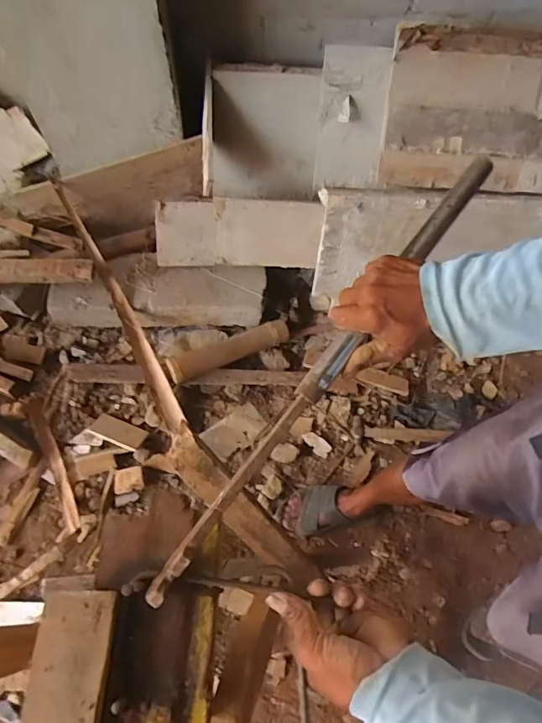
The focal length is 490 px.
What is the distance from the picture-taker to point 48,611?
15.93 inches

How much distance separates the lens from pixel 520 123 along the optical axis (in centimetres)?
121.5

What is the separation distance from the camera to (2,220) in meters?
1.290

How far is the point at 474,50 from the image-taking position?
112.2 cm

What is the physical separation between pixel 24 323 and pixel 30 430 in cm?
32.8

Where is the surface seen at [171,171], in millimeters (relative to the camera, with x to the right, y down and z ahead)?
(-275, -526, 1349)

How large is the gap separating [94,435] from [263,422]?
44.7 cm

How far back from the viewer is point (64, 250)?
1335mm

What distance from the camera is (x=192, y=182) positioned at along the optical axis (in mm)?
1391

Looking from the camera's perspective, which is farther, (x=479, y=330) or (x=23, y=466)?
(x=23, y=466)

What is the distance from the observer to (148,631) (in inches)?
16.36

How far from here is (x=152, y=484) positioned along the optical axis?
1.256 metres

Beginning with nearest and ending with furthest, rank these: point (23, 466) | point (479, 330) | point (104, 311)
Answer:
point (479, 330) < point (23, 466) < point (104, 311)

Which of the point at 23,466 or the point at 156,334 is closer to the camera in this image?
the point at 23,466

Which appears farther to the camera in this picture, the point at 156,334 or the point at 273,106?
the point at 156,334

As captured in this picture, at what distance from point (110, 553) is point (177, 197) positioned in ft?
3.881

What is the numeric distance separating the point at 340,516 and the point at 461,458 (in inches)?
20.17

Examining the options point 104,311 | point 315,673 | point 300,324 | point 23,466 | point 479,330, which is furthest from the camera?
point 300,324

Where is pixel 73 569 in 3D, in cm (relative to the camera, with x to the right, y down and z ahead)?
(-46.4, 48.8, 114.6)

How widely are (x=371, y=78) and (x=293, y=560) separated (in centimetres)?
114.0

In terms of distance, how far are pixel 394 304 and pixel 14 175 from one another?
1.426 metres

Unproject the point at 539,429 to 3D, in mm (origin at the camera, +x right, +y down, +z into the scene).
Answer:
(308, 77, 558)

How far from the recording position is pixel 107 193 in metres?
1.340
